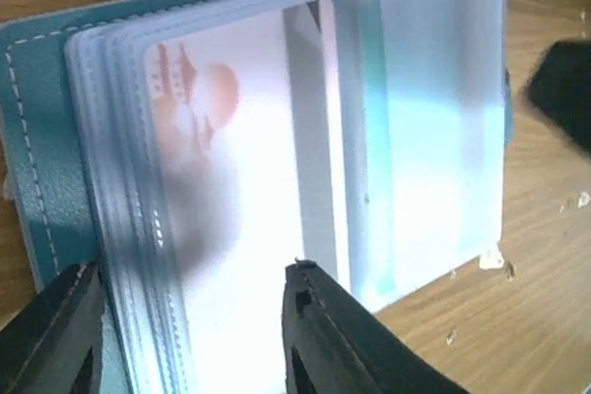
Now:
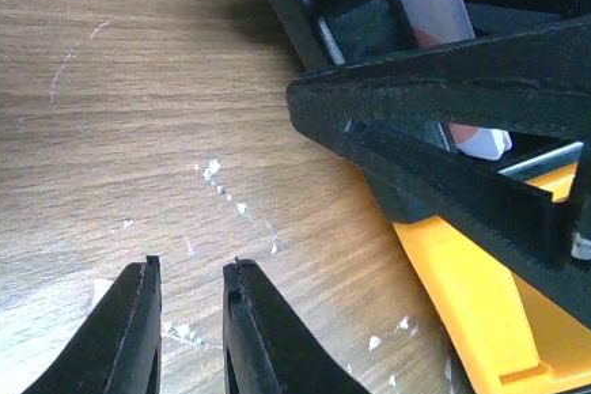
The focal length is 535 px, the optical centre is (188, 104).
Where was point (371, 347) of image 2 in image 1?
out of view
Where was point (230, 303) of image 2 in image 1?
on the gripper
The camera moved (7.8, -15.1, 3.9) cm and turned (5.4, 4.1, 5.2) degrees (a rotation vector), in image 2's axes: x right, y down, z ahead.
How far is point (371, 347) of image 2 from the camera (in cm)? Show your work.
Same point in image 1: out of view, so can't triangulate
Estimated depth ≈ 21.4 cm
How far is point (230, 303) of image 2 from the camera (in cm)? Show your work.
Same point in image 1: it moves with the camera, so can't triangulate
Estimated depth ≈ 8.3 cm
